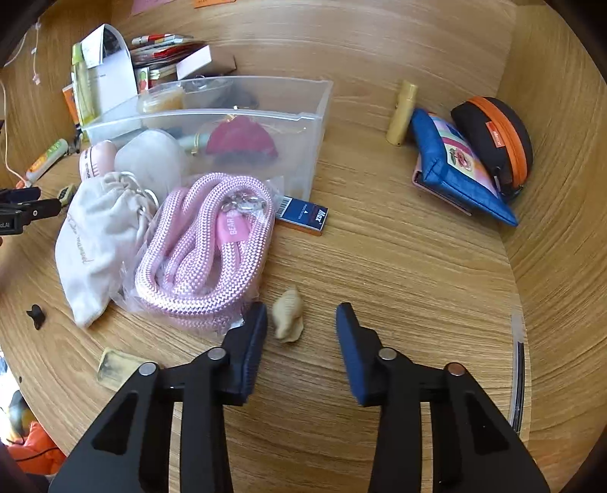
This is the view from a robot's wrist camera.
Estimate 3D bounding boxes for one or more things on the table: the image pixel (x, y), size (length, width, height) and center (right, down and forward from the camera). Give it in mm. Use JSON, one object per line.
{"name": "pink rope leash", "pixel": [184, 274], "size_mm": [108, 73, 29], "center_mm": [-57, -1, 137]}

